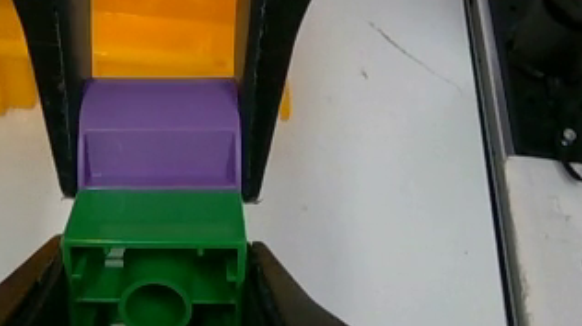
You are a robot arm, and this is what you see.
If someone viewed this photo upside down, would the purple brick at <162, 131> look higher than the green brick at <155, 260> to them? no
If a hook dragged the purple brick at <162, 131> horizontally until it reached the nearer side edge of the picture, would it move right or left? left
